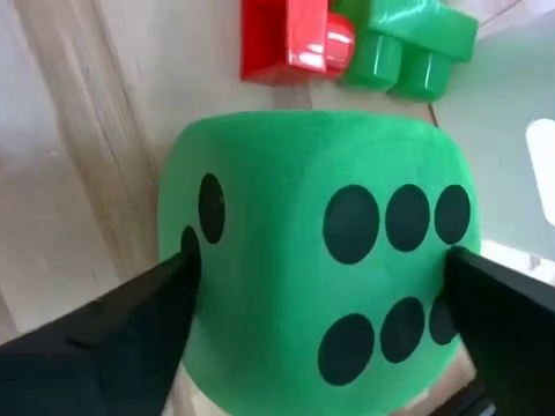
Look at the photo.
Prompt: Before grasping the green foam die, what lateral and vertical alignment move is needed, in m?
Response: 0.005 m to the left / 0.026 m up

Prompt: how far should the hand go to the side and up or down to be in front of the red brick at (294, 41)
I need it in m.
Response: 0.010 m to the left / 0.063 m up

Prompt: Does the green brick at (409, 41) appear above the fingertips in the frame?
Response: yes

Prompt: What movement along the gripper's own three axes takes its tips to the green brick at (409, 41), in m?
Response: 0.038 m to the right / 0.065 m up / 0.073 m forward

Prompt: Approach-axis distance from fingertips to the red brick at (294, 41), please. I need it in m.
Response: 0.043 m

